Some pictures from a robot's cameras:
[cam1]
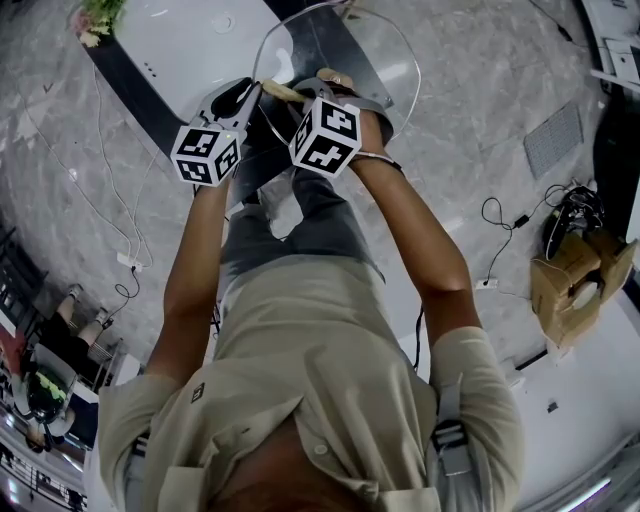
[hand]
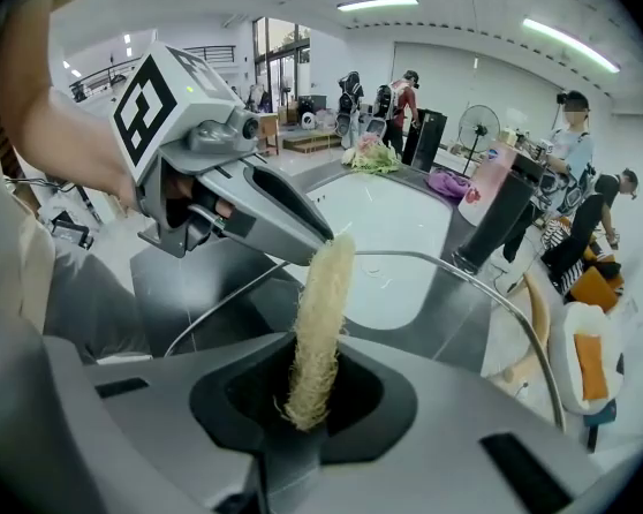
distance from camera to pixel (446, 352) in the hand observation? 0.5 feet
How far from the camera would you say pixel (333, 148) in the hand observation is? 11.4 feet
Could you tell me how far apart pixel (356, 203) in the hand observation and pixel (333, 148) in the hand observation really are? 12.7 feet
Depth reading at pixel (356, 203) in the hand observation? 1.3 feet
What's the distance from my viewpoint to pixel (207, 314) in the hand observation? 0.6 feet
